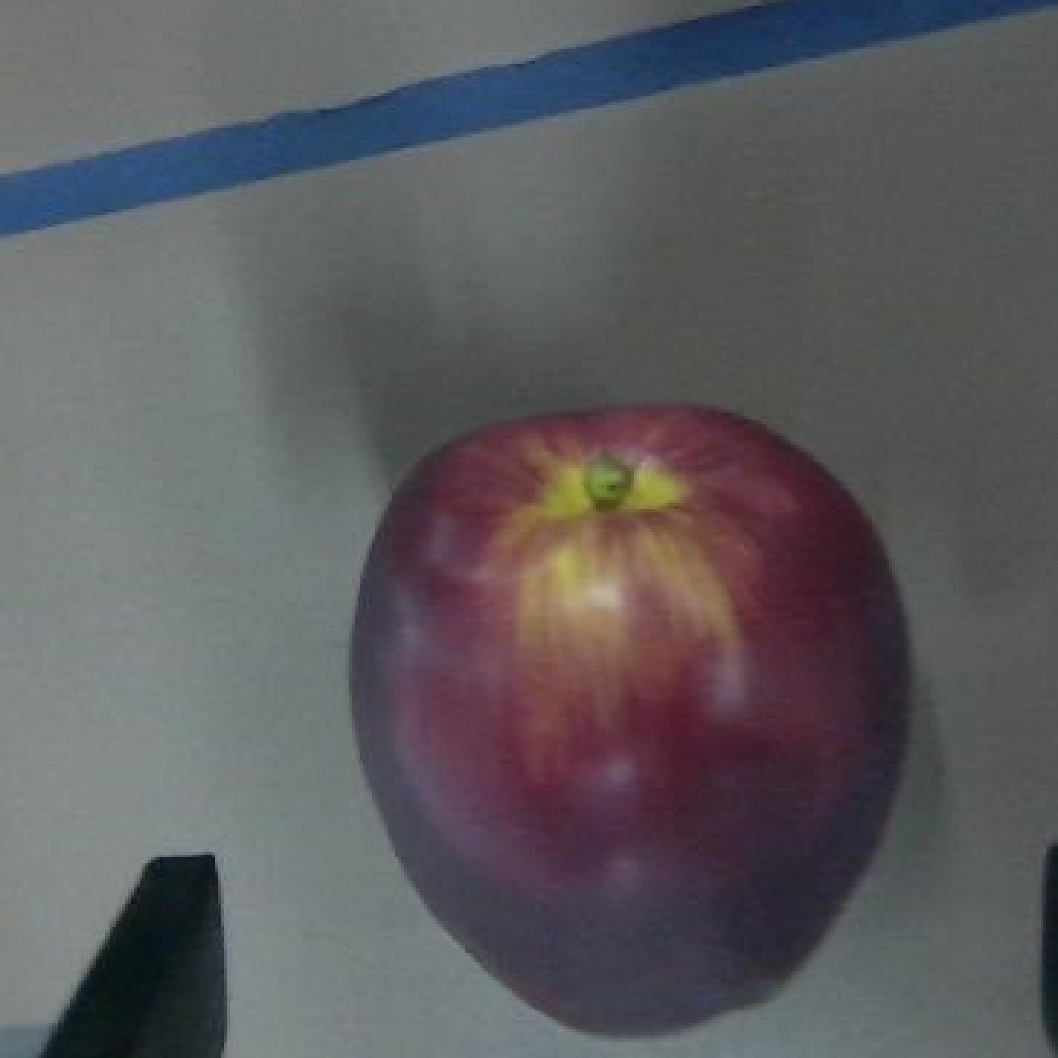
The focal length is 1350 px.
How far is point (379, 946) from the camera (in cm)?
24.2
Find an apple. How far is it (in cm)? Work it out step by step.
Position in the image: (632, 632)
Opposite edges: (604, 412), (660, 1031)
Span in the image = sqrt((660 - 604)**2 + (1031 - 412)**2) = 622 px
True span ~ 8.7 cm
Depth = focal length * true span / span in the image = 1350 * 8.7 / 622 = 18.9 cm
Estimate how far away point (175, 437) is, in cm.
23.1
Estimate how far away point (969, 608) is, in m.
0.223
